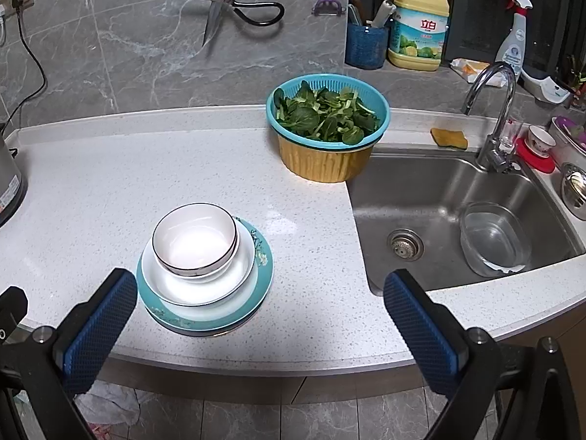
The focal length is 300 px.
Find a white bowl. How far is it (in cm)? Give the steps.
Position in the image: (194, 238)
Opposite edges: (155, 253), (236, 226)
Size in the image = √((236 − 155)² + (253 − 226)²) = 85 px
True size ≈ 11.6 cm
Distance from the camera = focal length × true size / size in the image = 300 × 11.6 / 85 = 40.9 cm
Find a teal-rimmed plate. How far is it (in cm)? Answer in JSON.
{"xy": [205, 328], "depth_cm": 35.7}
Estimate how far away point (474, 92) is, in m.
0.48
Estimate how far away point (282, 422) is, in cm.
86.4
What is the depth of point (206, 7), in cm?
57.6
